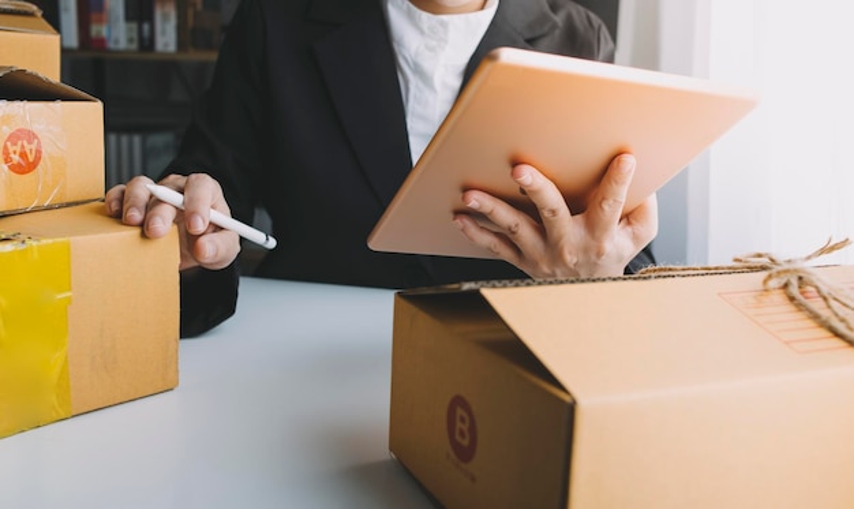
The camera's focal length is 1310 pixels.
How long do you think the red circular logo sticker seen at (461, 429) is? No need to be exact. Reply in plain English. In the real world, the longest dimension of the red circular logo sticker seen at (461, 429) is about 4 cm.
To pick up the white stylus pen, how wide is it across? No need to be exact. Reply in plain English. Width-wise, the white stylus pen comes in at 1 cm.
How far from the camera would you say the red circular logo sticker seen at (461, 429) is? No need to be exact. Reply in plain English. The picture puts the red circular logo sticker seen at (461, 429) at a depth of 78 cm.
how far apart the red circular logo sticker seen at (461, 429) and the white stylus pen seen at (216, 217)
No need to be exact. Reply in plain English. Between the red circular logo sticker seen at (461, 429) and the white stylus pen seen at (216, 217), the distance is 36 cm.
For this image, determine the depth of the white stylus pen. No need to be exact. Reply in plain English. The camera is separated from the white stylus pen by 106 cm.
